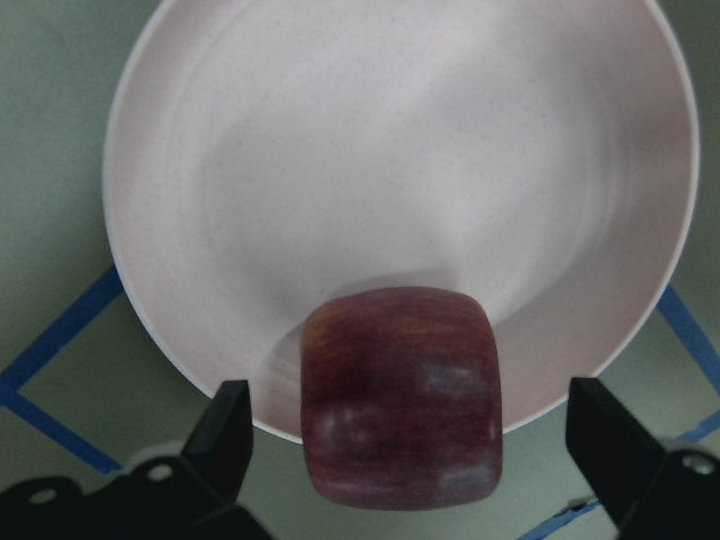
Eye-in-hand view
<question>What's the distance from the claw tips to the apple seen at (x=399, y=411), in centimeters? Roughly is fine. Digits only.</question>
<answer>1</answer>
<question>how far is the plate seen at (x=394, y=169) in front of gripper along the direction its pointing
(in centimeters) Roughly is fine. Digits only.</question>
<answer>5</answer>
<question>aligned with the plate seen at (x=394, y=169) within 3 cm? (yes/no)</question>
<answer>no</answer>
